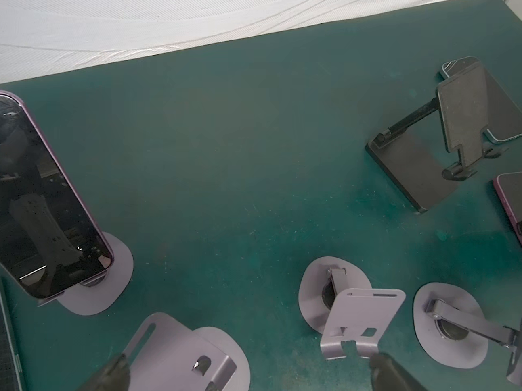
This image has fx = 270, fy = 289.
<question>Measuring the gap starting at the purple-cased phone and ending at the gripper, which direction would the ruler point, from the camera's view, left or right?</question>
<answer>Right.</answer>
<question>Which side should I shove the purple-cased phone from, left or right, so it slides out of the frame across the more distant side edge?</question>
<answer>Left.</answer>
